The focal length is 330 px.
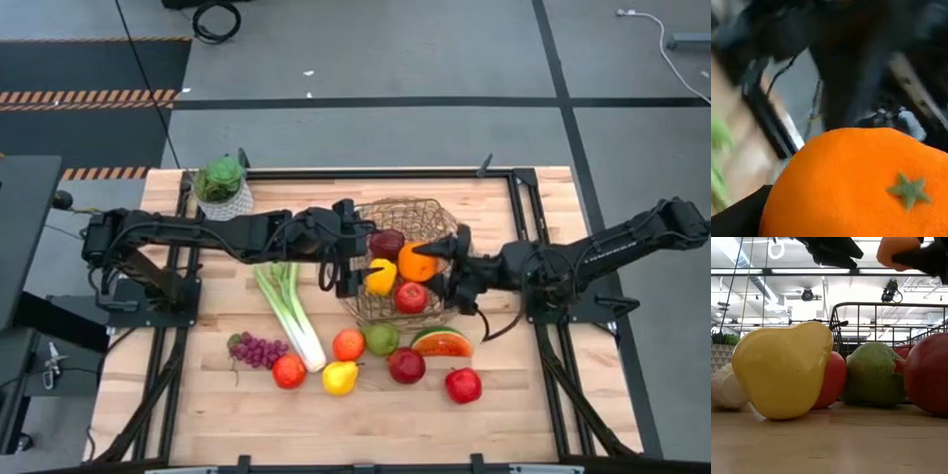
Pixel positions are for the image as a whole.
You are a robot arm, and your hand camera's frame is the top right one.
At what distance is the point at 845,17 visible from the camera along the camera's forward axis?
19.3 centimetres

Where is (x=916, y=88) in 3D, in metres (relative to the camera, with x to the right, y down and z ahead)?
(0.060, -0.020, 0.220)

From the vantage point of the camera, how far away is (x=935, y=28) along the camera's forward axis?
21.1 centimetres

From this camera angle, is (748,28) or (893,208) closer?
(893,208)

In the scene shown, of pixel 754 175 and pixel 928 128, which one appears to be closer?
pixel 928 128

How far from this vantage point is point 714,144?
490 millimetres

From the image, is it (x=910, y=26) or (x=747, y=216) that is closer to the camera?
(x=747, y=216)

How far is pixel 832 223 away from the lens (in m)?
0.070

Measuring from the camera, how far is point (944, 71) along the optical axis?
0.714 ft

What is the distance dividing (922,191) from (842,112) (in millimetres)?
94

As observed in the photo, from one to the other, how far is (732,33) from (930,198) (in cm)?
62.4

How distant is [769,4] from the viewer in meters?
0.880

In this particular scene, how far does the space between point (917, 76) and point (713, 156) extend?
0.358 m

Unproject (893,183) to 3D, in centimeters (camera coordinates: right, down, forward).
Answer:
(1.5, 1.6, 7.7)

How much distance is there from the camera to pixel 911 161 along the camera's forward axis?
81 millimetres

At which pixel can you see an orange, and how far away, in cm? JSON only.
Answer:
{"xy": [884, 222], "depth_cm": 7.1}

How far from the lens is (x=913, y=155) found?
8.3cm

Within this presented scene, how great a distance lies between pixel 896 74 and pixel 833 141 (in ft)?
0.473
